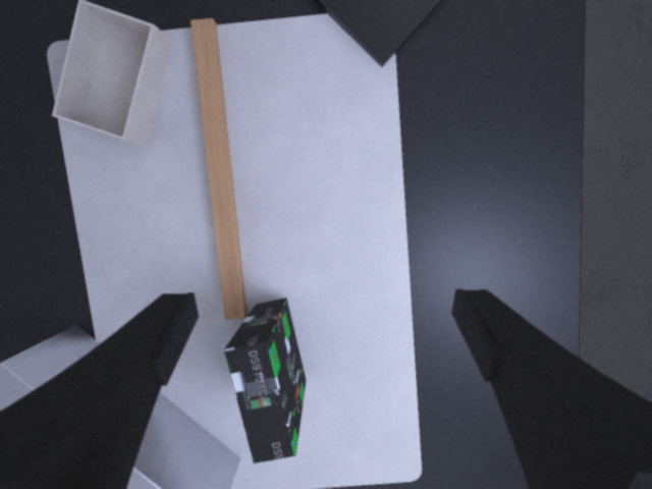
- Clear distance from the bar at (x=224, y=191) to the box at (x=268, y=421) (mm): 7
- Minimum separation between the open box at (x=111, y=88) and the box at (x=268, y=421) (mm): 141
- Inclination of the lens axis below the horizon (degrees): 83
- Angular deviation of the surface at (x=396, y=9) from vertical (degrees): 90
